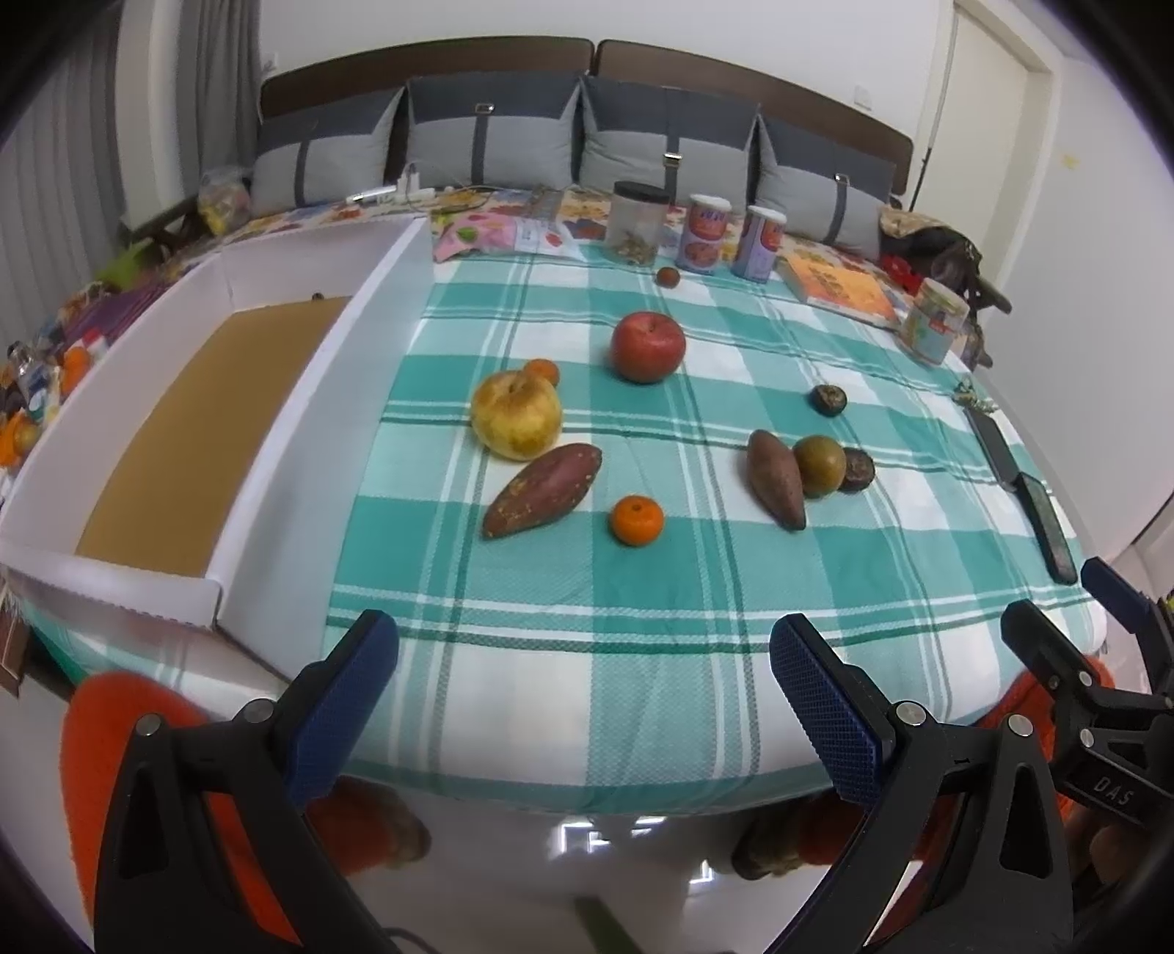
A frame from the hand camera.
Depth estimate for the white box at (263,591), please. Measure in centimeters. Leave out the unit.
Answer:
16.2
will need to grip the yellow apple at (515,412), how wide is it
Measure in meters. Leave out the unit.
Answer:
0.063
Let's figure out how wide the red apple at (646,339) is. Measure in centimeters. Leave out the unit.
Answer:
6.7
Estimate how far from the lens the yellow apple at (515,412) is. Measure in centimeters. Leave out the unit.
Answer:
29.9
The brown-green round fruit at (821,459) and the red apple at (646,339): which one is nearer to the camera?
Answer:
brown-green round fruit
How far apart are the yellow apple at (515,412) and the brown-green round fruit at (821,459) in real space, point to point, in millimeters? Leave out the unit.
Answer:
231
